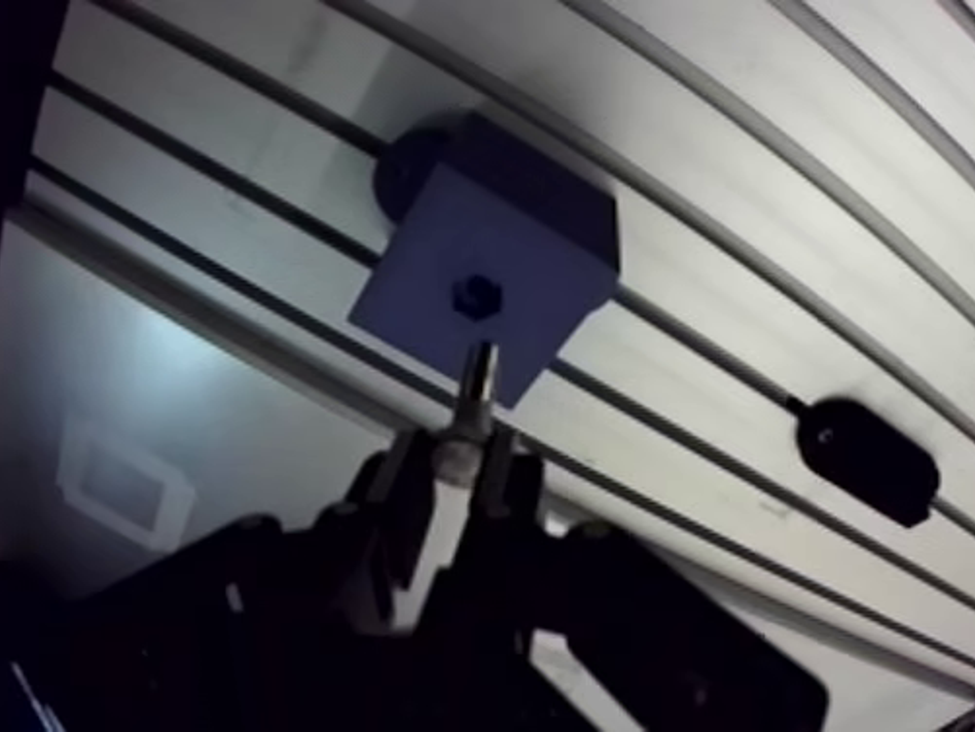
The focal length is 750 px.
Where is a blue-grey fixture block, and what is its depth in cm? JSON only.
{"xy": [497, 271], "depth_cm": 26.0}
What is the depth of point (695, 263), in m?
0.34
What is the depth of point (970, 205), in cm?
31.2
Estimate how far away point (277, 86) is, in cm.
29.1
